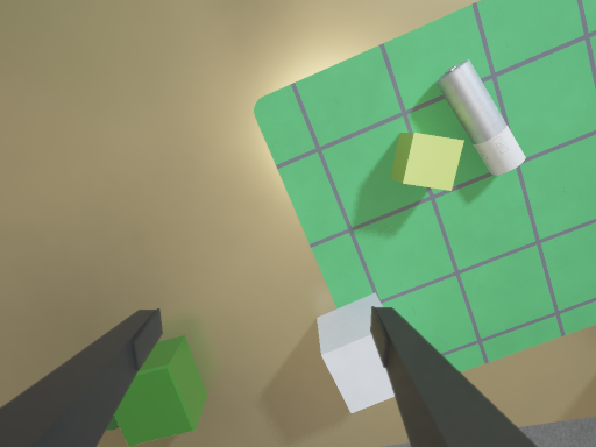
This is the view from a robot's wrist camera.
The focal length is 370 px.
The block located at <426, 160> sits 21 cm from the camera.
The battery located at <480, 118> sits 22 cm from the camera.
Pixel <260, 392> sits 28 cm from the camera.
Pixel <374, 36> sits 22 cm from the camera.
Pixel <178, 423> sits 25 cm from the camera.
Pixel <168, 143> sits 24 cm from the camera.
